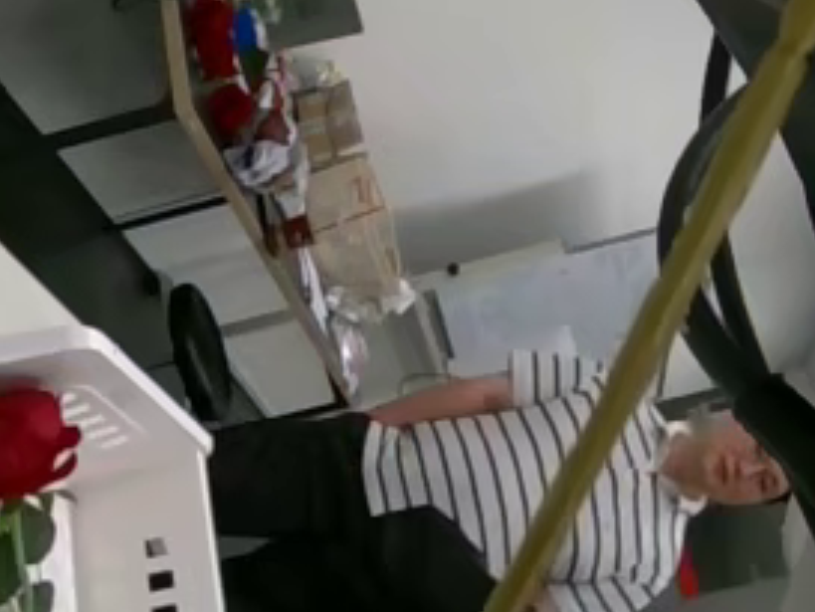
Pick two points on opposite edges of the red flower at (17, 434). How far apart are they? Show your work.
True span ≈ 6.3 cm
Endpoints: (11, 389), (26, 495)
Apparent span = sqrt((26 - 11)^2 + (495 - 389)^2) = 107 px
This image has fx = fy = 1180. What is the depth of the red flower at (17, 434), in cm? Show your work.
Depth = focal length * true span / apparent span = 1180 * 6.3 / 107 = 69.5 cm
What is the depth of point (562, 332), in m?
4.572
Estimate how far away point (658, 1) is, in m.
3.234
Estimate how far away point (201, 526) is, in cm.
87.4
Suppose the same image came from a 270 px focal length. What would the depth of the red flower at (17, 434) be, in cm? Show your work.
Depth = focal length * true span / apparent span = 270 * 6.3 / 107 = 15.9 cm
